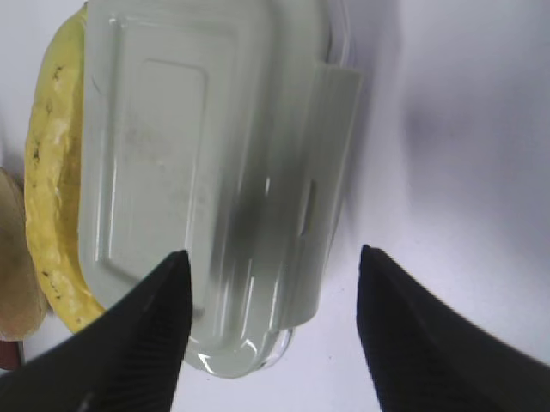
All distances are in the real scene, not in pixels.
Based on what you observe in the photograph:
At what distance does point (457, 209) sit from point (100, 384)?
13.0 centimetres

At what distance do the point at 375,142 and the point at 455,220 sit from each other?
4.1 centimetres

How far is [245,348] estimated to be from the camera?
0.449ft

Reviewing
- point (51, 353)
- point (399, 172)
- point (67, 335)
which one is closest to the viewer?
point (51, 353)

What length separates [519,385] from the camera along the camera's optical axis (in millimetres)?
60

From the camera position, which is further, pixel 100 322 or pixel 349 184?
pixel 349 184

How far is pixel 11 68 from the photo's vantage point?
289mm

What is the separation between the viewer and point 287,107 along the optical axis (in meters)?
0.118

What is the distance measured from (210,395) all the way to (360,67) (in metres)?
0.189

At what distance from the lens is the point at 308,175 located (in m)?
0.124

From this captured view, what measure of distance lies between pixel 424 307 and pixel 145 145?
10.4 cm

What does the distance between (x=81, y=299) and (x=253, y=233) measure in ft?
0.502

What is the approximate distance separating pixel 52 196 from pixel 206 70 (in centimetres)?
14.5

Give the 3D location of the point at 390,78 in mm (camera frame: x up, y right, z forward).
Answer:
(42, 42, 158)

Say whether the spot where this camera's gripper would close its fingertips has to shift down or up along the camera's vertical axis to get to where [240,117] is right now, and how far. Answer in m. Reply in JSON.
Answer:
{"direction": "up", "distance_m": 0.047}

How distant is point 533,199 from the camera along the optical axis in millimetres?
140

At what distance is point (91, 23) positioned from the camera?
0.498ft

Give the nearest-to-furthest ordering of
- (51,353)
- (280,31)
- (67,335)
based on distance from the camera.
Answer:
(51,353), (280,31), (67,335)

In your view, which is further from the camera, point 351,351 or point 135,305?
point 351,351

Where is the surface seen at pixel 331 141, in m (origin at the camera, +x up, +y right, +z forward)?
(0.015, 0.016, 0.127)

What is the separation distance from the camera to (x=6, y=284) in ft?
0.858

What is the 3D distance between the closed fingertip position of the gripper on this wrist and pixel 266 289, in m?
0.010

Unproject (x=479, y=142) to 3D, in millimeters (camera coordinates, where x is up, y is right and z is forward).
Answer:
(17, 70, 146)

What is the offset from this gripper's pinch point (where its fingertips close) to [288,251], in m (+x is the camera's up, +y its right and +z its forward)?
(0.007, 0.005, 0.007)

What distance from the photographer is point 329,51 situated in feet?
0.382

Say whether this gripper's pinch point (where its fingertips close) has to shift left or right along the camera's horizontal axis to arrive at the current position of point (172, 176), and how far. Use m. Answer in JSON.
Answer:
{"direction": "left", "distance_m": 0.034}

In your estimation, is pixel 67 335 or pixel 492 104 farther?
pixel 67 335
